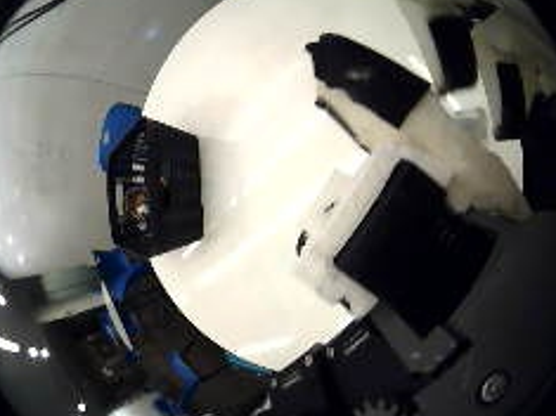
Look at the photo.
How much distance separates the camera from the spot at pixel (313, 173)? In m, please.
0.267 meters
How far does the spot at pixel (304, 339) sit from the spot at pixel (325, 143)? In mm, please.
353 millimeters
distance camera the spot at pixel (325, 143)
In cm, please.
25.4 centimeters
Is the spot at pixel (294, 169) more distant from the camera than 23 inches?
no
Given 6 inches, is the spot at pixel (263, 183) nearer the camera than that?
no
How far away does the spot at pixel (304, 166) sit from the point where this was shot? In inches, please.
10.8 inches
